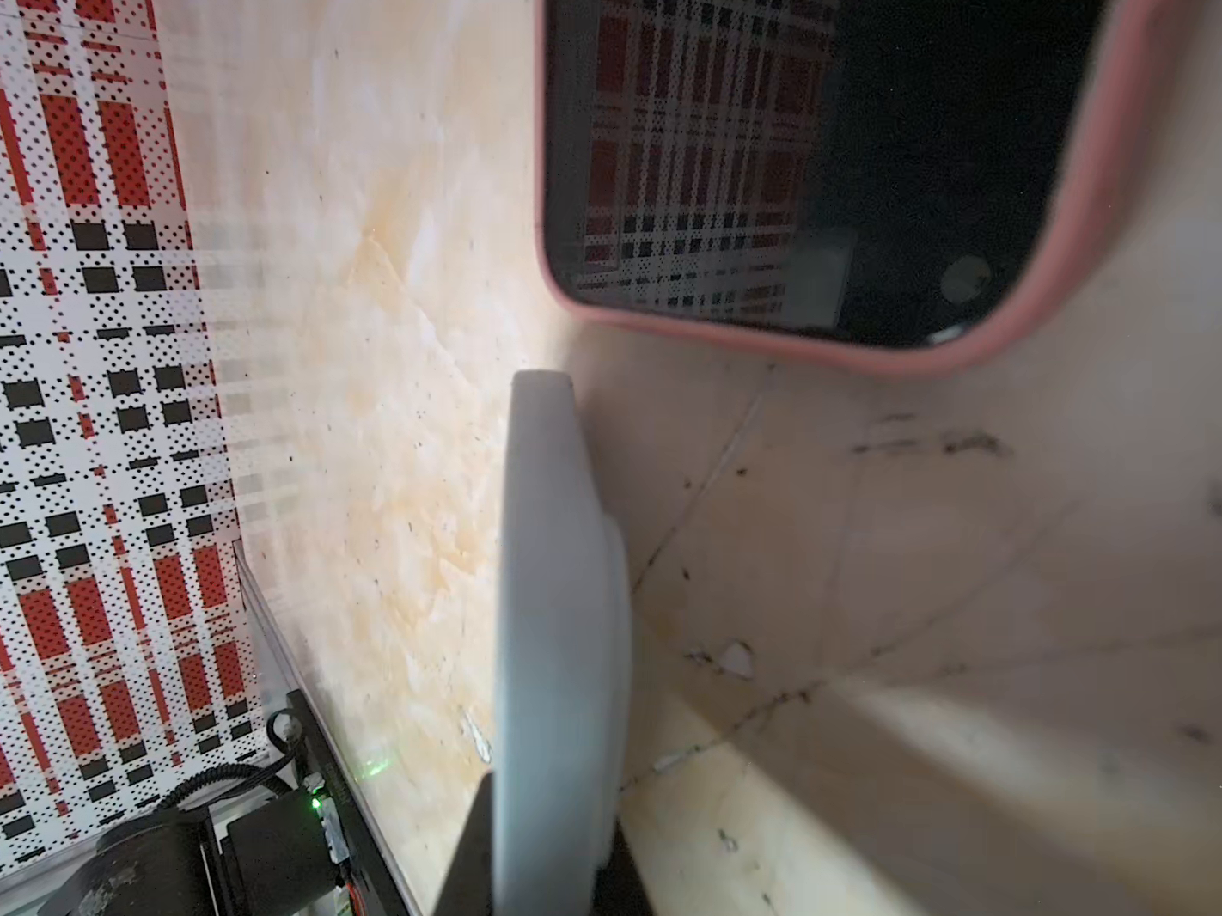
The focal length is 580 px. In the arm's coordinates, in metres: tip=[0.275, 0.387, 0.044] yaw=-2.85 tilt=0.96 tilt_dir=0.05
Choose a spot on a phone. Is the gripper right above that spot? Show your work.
Phone: at (838, 163)
Spot straight below the gripper: (663, 726)
Error right in the picture: about 0.029 m
Error up in the picture: about 0.087 m
Picture right, in the arm's axes = (cos(yaw), sin(yaw)) = (cos(-2.85), sin(-2.85)) = (-0.958, -0.287)
Picture up, in the arm's axes = (-sin(yaw), cos(yaw)) = (0.287, -0.958)
Move = error right * picture right + error up * picture up = 0.029 * (-0.958, -0.287) + 0.087 * (0.287, -0.958) = (-0.003, -0.092) m
Goal = tip + move = (0.275, 0.387) + (-0.003, -0.092) = (0.272, 0.295) m
Length of the move = sqrt((-0.003)^2 + (-0.092)^2) = 0.092 m
Lined up (within 0.02 m)? 0.092 >= 0.02, so no
